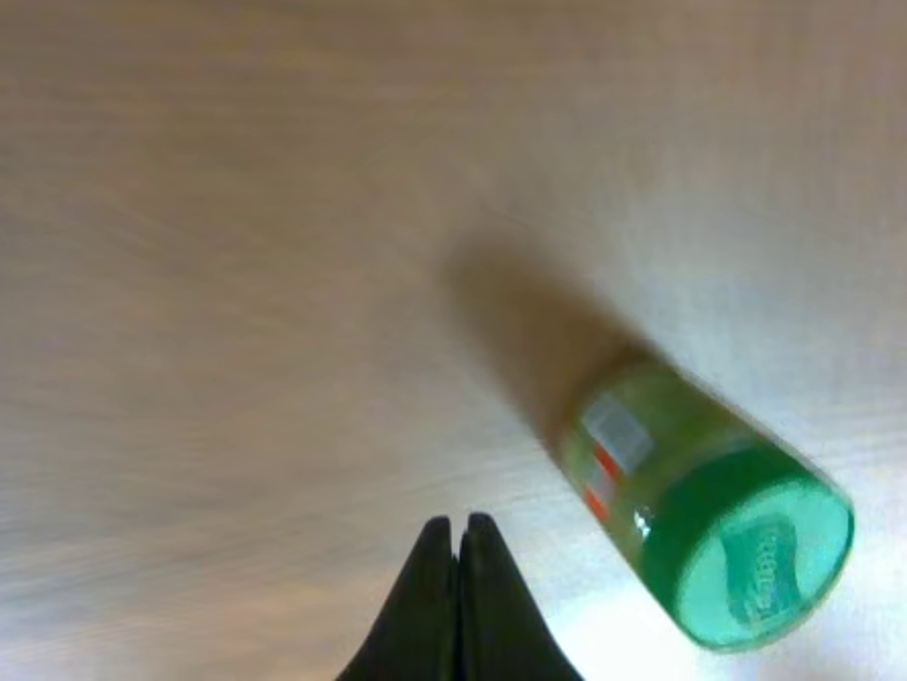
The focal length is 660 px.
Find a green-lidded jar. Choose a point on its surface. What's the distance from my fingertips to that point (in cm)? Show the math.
Where the fingertips would meet: at (459, 550), depth ≈ 9.5 cm
Green-lidded jar: at (729, 521), depth ≈ 18.9 cm
Forward = object depth - fingertip depth = 18.9 - 9.5 = 9.4 cm
Right of the fingertips ≈ 7.7 cm
Down from the fingertips ≈ 2.5 cm
Distance = √(forward² + right² + down²) = √(9.4² + 7.7² + 2.5²) = 12.4 cm
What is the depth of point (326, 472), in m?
0.239
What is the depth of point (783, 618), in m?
0.208
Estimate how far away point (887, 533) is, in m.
0.361
